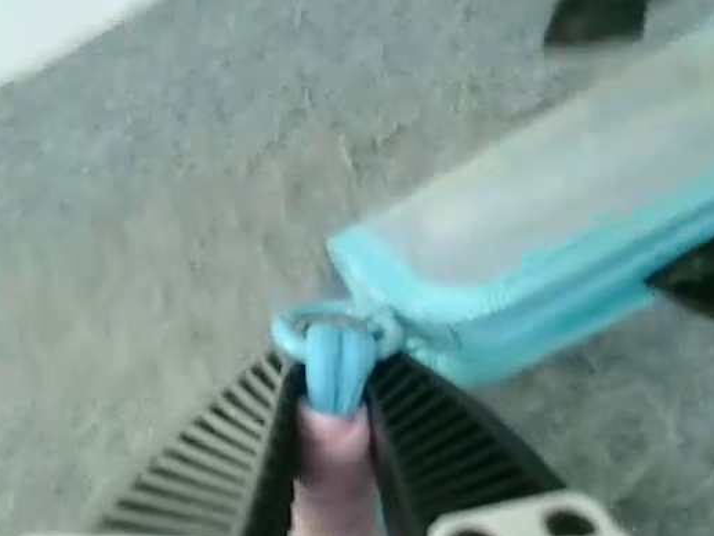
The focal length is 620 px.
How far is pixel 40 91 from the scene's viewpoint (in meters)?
0.431

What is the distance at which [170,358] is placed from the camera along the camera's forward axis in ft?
0.881

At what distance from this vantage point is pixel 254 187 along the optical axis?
0.304 m

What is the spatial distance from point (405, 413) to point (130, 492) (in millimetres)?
41

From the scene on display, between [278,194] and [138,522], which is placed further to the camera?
[278,194]

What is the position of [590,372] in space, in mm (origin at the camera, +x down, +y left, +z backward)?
(33, -75, -198)

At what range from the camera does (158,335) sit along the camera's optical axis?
0.278 metres

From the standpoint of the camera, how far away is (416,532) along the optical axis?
0.079 m

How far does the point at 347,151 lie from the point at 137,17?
238 mm

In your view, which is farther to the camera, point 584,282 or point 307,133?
point 307,133

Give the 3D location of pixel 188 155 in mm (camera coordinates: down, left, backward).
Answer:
(-60, 90, -337)

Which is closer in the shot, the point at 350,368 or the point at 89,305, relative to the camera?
the point at 350,368

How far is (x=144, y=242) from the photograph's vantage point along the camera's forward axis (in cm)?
31.3

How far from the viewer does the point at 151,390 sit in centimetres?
26.4

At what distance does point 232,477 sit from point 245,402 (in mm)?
17

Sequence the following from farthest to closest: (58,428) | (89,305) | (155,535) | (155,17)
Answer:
(155,17), (89,305), (58,428), (155,535)

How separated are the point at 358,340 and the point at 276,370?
16 millimetres

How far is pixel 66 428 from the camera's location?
0.270m

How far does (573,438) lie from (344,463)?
0.104 m

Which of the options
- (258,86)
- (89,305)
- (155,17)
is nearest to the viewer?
(89,305)

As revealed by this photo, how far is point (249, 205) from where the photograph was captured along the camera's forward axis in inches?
11.76

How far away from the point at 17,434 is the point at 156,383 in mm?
68

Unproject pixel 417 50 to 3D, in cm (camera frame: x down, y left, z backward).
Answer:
(-11.4, -3.2, -32.2)
